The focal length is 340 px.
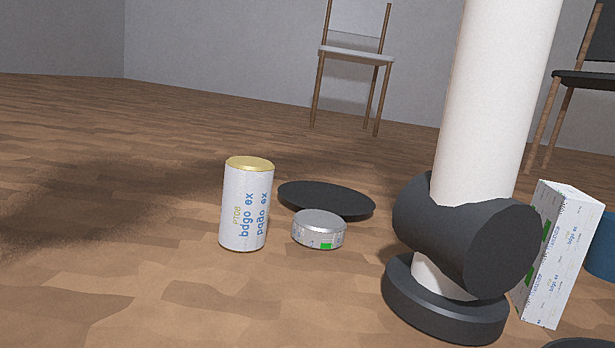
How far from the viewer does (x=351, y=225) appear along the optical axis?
0.61 meters

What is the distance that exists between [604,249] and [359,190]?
46.9 centimetres

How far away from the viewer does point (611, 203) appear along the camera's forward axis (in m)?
1.18

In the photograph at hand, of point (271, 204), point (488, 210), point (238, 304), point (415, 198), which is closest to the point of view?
point (488, 210)

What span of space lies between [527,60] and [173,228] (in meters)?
0.47

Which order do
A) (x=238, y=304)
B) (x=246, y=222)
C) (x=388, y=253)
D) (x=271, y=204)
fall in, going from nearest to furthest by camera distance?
(x=238, y=304) → (x=246, y=222) → (x=388, y=253) → (x=271, y=204)

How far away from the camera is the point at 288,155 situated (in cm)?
111.5

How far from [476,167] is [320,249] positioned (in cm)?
25.1

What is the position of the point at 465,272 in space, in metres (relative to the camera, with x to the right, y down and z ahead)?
(0.151, 0.094, 0.320)

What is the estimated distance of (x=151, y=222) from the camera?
0.50 meters

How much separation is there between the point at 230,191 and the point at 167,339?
0.616 ft

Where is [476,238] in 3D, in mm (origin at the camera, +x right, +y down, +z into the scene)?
(156, 60, 311)

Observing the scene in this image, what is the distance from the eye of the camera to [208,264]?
416mm

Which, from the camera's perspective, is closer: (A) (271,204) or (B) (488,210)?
(B) (488,210)

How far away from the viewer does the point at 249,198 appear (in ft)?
1.42

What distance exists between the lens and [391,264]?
416mm

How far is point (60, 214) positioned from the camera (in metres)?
0.48

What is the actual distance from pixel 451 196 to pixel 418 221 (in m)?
0.05

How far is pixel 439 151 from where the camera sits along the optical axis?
1.173ft

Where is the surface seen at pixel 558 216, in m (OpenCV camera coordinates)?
(0.278, 0.047, 0.372)

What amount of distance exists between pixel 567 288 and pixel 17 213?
0.71 m

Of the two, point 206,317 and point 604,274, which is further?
point 604,274

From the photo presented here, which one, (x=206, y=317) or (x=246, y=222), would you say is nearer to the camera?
(x=206, y=317)
